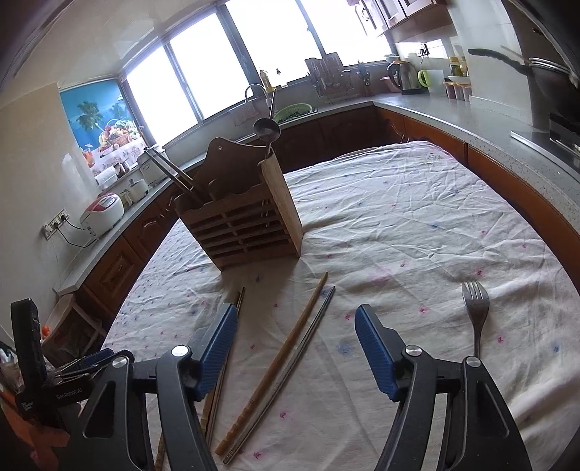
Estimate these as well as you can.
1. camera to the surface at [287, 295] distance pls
roughly 263 millimetres
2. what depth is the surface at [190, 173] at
roughly 1445 millimetres
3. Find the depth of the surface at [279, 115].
roughly 1444 millimetres
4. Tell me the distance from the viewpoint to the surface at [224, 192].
roughly 274 millimetres
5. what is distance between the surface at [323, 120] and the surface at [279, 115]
roughly 451 millimetres
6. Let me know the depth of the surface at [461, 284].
roughly 182 millimetres
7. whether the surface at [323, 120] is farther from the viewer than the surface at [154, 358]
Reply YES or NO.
YES
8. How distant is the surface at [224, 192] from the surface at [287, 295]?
roughly 153 millimetres
